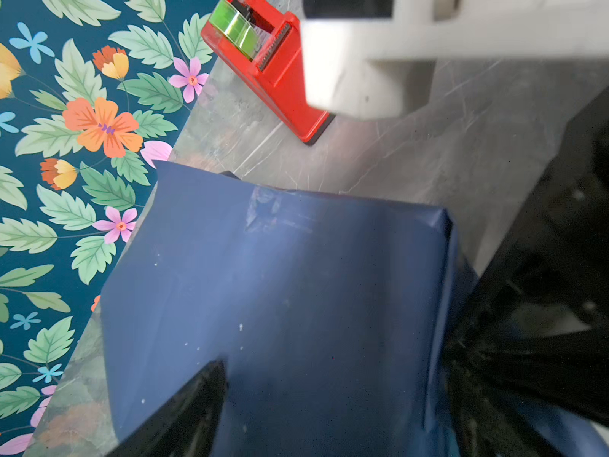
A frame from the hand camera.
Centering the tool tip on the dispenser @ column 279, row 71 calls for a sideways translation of 3.8 cm to the left.
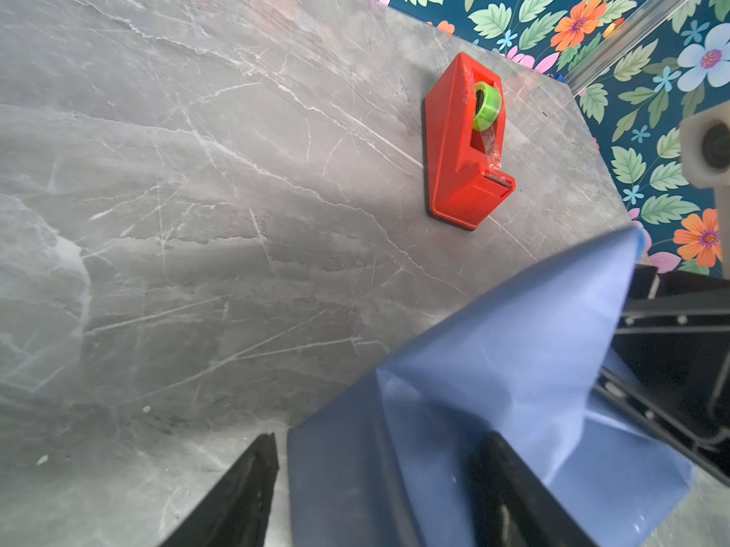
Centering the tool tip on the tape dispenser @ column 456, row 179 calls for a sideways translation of 7.3 cm to the right.
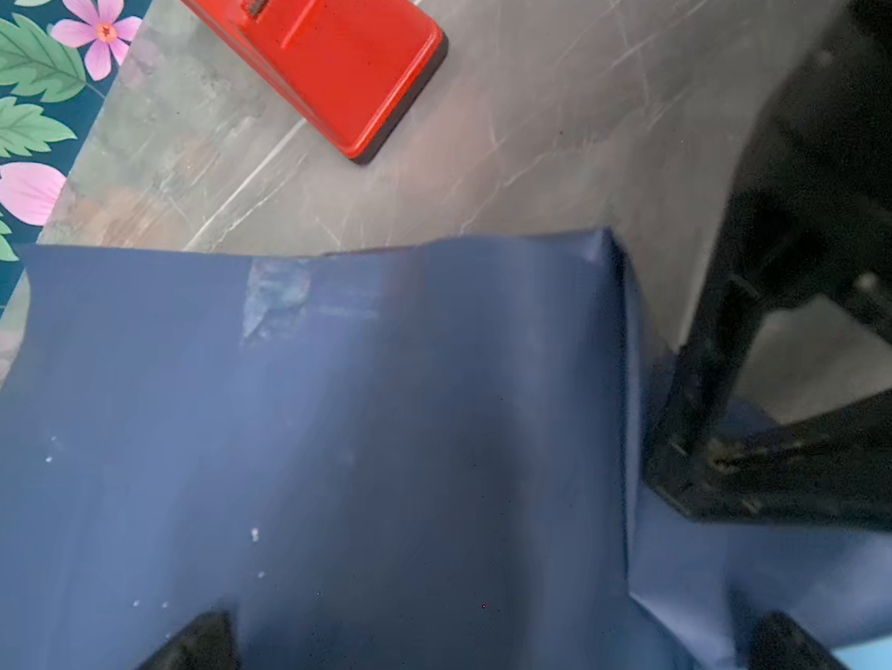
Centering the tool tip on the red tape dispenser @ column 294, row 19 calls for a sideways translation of 6.7 cm to the left.
